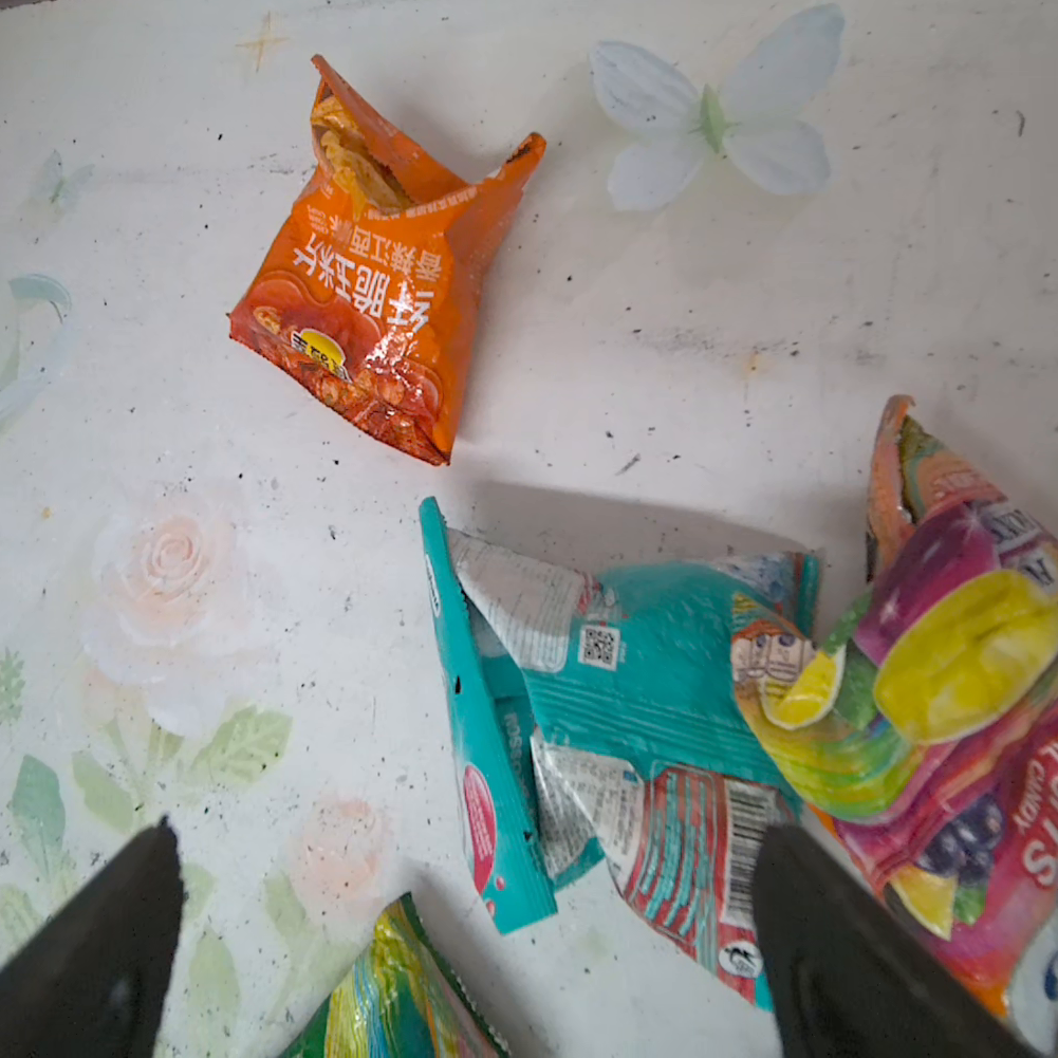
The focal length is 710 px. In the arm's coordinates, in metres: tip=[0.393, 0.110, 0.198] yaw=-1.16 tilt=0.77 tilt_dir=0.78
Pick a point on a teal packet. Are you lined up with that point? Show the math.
Teal packet: at (615, 669)
Spot straight below the gripper: (599, 748)
Offset right in the picture ≈ 0.004 m
Offset up in the picture ≈ 0.020 m
Picture right, in the arm's axes = (cos(yaw), sin(yaw)) = (cos(-1.16), sin(-1.16)) = (0.399, -0.917)
Picture up, in the arm's axes = (-sin(yaw), cos(yaw)) = (0.917, 0.399)
Move = offset right · picture right + offset up · picture up = 0.004 · (0.399, -0.917) + 0.020 · (0.917, 0.399) = (0.020, 0.004) m
New position = tip + move = (0.393, 0.110) + (0.020, 0.004) = (0.413, 0.114) m
Distance to move = √(0.020² + 0.004²) = 0.02040 m
Lined up (within 0.02 m)? 0.02040 ≥ 0.02, so no
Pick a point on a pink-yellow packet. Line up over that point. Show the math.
Pink-yellow packet: at (1032, 724)
Spot straight below the gripper: (599, 748)
Offset right in the picture ≈ 0.110 m
Offset up in the picture ≈ 0.008 m
Picture right, in the arm's axes = (cos(yaw), sin(yaw)) = (cos(-1.16), sin(-1.16)) = (0.399, -0.917)
Picture up, in the arm's axes = (-sin(yaw), cos(yaw)) = (0.917, 0.399)
Move = offset right · picture right + offset up · picture up = 0.110 · (0.399, -0.917) + 0.008 · (0.917, 0.399) = (0.051, -0.098) m
New position = tip + move = (0.393, 0.110) + (0.051, -0.098) = (0.444, 0.012) m
Distance to move = √(0.051² + (-0.098)²) = 0.110 m
Lined up before the move (within 0.02 m)? 0.110 ≥ 0.02, so no
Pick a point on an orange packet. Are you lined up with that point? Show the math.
Orange packet: at (383, 294)
Spot straight below the gripper: (599, 748)
Offset right in the picture ≈ -0.077 m
Offset up in the picture ≈ 0.151 m
Picture right, in the arm's axes = (cos(yaw), sin(yaw)) = (cos(-1.16), sin(-1.16)) = (0.399, -0.917)
Picture up, in the arm's axes = (-sin(yaw), cos(yaw)) = (0.917, 0.399)
Move = offset right · picture right + offset up · picture up = -0.077 · (0.399, -0.917) + 0.151 · (0.917, 0.399) = (0.108, 0.131) m
New position = tip + move = (0.393, 0.110) + (0.108, 0.131) = (0.501, 0.241) m
Distance to move = √(0.108² + 0.131²) = 0.170 m
Lined up (within 0.02 m)? 0.170 ≥ 0.02, so no
